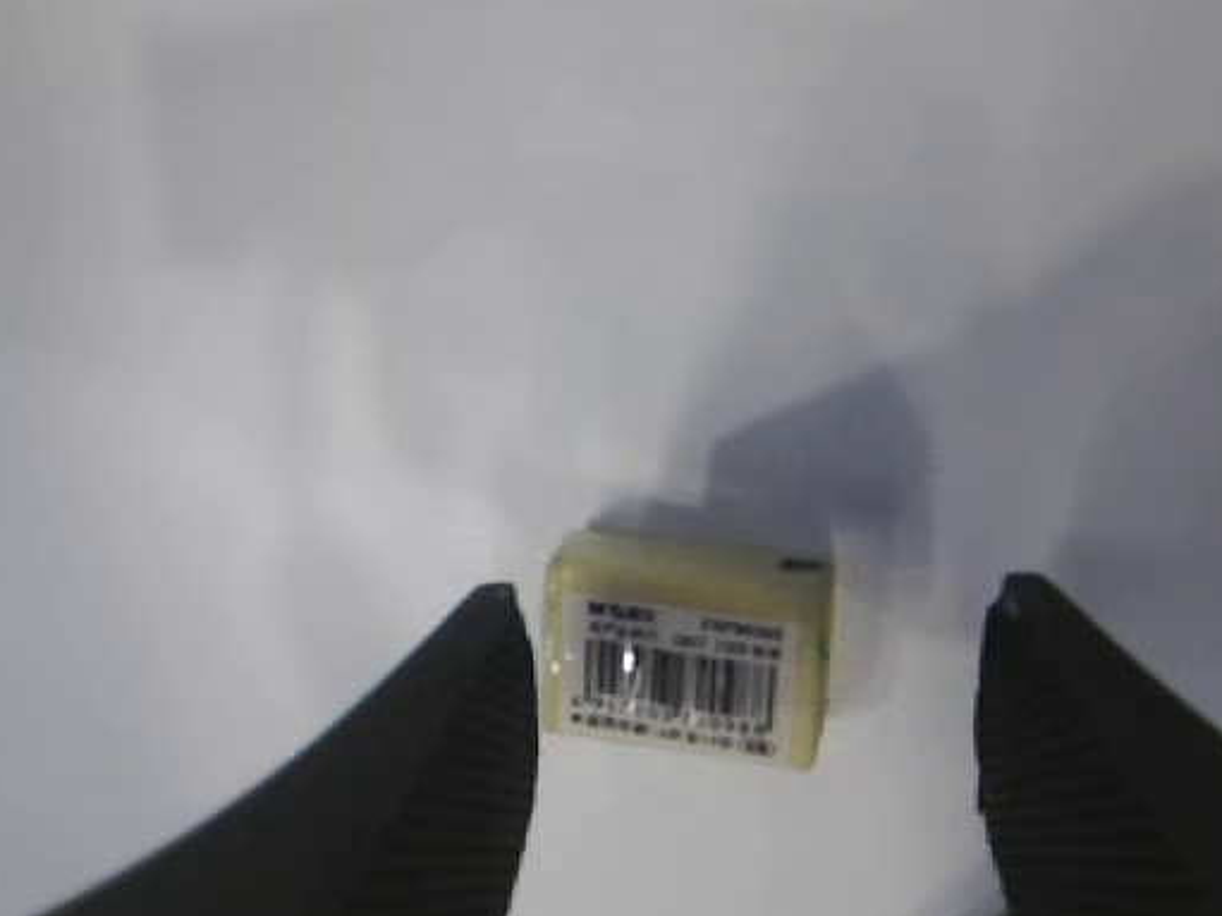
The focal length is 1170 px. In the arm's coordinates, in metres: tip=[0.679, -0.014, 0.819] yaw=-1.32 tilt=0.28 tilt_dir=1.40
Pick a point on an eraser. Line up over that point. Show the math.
Eraser: pixel (689, 654)
Going straight down, the gripper lands at: (766, 569)
Gap right in the image ≈ -0.008 m
Gap up in the image ≈ -0.010 m
Image right, in the arm's axes = (cos(yaw), sin(yaw)) = (cos(-1.32), sin(-1.32)) = (0.248, -0.969)
Image up, in the arm's axes = (-sin(yaw), cos(yaw)) = (0.969, 0.248)
Move = gap right × image right + gap up × image up = -0.008 × (0.248, -0.969) + (-0.010) × (0.969, 0.248) = (-0.012, 0.005) m
New position = tip + move = (0.679, -0.014) + (-0.012, 0.005) = (0.667, -0.009) m
Length of the move = √((-0.012)² + 0.005²) = 0.013 m
Lined up before moving (within 0.02 m)? 0.013 < 0.02, so yes
